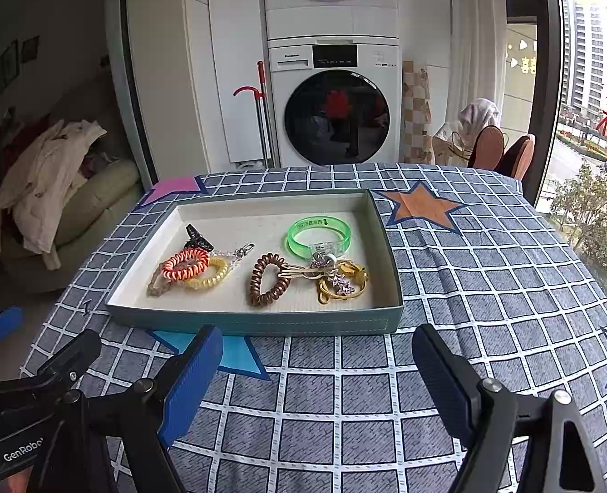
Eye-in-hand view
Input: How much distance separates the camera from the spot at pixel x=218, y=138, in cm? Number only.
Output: 120.3
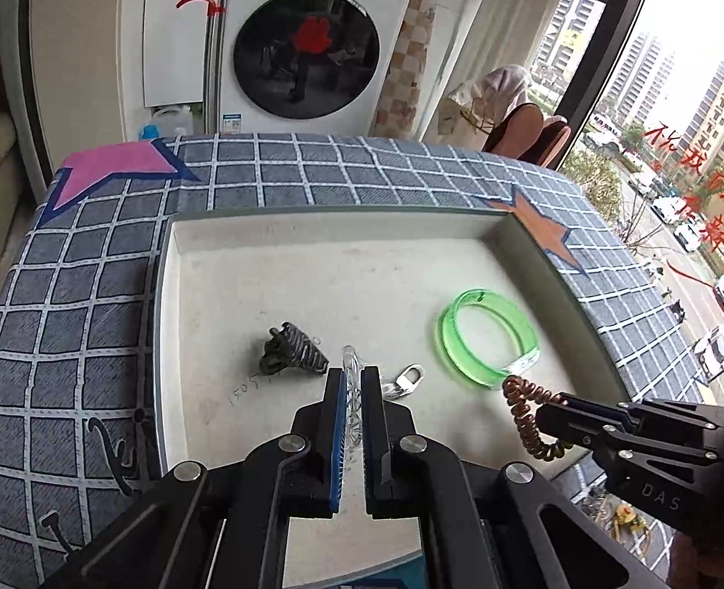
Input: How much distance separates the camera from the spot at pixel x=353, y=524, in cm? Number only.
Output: 13.7
